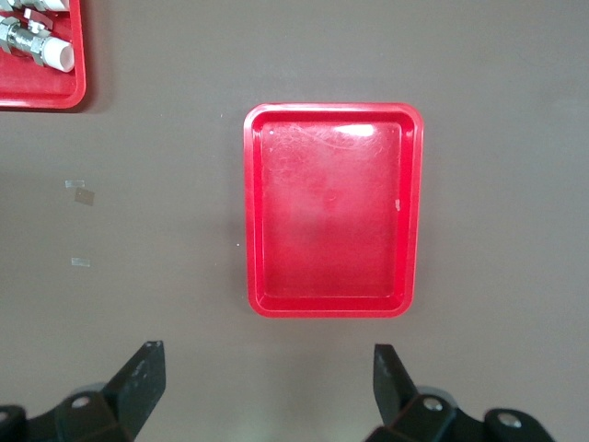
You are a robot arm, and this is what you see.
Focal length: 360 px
* **L/R of the red tray @ (x=334, y=169) w.r.t. gripper:** right
* **Wrist image vertical direction from the gripper's centerline for the red tray @ (x=334, y=169):** up
* **measured depth of the red tray @ (x=334, y=169):** 0.556m
